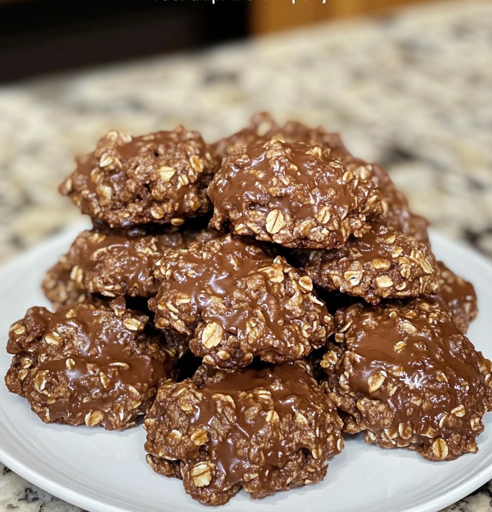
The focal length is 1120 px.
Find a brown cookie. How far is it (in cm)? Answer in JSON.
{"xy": [242, 432], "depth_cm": 35.4}
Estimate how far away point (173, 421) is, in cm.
36.0
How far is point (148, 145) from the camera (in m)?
0.404
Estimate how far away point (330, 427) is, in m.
0.364
